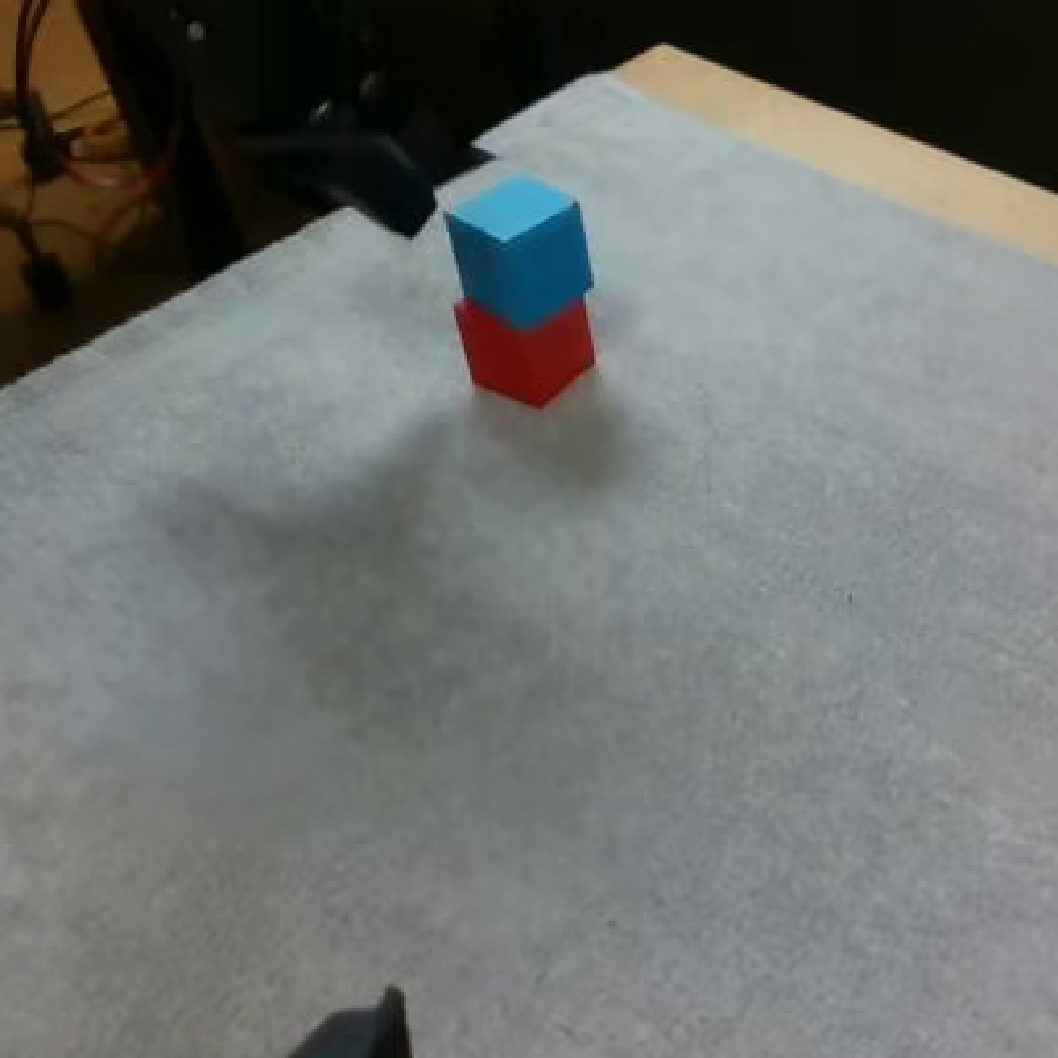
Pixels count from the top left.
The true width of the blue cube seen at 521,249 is 5.1cm.
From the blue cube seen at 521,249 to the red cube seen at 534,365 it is 5.3cm.
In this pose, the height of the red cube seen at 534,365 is 3.4cm.
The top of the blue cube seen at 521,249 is 7.9cm above the table.
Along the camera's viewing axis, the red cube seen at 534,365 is 65.9cm out.
